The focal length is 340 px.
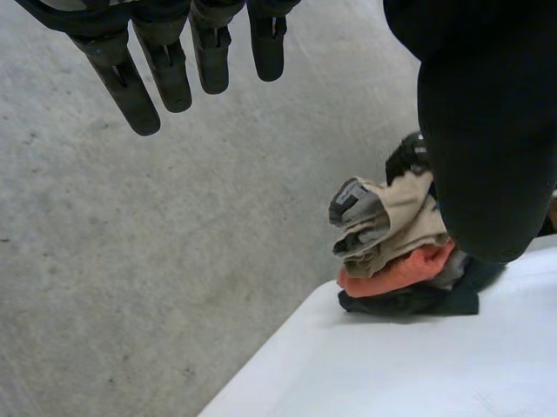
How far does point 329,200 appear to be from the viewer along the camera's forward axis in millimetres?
1105

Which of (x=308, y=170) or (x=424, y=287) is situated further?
(x=308, y=170)

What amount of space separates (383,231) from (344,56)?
122.6cm

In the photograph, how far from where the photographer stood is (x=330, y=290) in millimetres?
873

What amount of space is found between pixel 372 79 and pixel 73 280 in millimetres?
1521

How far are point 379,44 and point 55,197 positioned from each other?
1783mm

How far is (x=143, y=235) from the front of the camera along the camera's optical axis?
65.6 cm

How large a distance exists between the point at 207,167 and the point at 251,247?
0.219 m

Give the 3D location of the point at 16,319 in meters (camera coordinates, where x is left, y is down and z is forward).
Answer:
(0.382, 0.157, 0.492)

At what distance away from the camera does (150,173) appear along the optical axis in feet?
2.317

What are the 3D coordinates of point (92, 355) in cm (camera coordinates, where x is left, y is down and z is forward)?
(29.9, 23.2, 54.3)

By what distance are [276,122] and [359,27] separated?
3.389 ft

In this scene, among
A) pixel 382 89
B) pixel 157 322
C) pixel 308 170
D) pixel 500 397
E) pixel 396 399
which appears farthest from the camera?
pixel 382 89

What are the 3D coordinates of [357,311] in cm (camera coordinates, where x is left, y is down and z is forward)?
(-15.2, 19.6, 66.6)

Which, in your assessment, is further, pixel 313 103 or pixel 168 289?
pixel 313 103

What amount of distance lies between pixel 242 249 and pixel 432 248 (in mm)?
440

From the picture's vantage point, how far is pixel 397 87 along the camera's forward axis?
1830 millimetres

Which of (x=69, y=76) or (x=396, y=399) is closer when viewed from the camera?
(x=396, y=399)

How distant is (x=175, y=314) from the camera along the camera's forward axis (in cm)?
65.5

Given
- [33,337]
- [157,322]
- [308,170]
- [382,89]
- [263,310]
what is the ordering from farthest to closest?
[382,89] → [308,170] → [263,310] → [157,322] → [33,337]

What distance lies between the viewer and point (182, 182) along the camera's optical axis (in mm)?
750

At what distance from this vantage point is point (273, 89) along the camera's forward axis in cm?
107.6

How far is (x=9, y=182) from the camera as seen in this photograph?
0.533m
